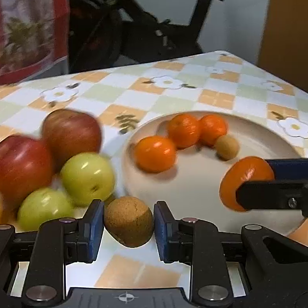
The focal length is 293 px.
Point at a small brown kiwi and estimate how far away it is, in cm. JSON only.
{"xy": [129, 220], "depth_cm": 14.5}
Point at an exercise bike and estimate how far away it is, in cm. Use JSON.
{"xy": [132, 5], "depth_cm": 124.2}
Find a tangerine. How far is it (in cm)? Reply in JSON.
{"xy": [244, 176], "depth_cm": 18.3}
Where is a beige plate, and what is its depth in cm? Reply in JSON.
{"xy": [262, 132], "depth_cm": 32.7}
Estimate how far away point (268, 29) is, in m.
0.777
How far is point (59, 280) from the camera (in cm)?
6.5
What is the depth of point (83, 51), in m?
1.455
